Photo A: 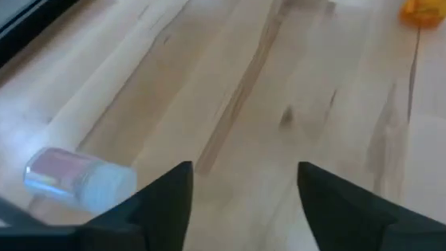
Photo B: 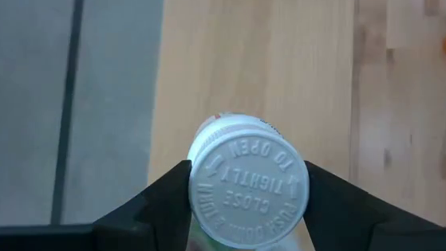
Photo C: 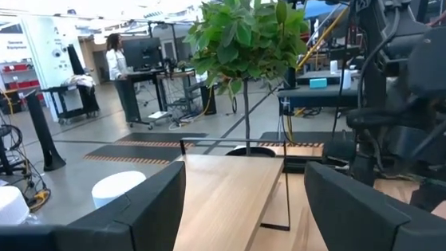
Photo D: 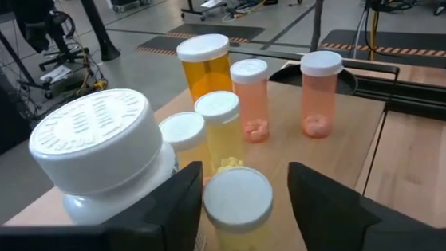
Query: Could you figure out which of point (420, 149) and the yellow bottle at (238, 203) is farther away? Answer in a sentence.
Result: Point (420, 149) is further away.
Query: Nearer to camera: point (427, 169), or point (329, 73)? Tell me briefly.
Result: Point (329, 73), I think.
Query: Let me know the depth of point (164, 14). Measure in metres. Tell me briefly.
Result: Estimated at 4.552 m.
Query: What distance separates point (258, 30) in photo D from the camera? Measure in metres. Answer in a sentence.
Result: I'd say 3.202 m.
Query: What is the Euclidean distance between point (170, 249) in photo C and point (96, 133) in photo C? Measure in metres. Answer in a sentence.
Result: I'd say 4.932 m.
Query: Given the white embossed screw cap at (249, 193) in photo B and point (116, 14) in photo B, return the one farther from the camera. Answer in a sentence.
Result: Point (116, 14) in photo B is more distant.
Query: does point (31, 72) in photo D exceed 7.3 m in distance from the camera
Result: nope
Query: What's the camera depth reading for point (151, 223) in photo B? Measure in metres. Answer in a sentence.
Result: I'd say 0.061 m.
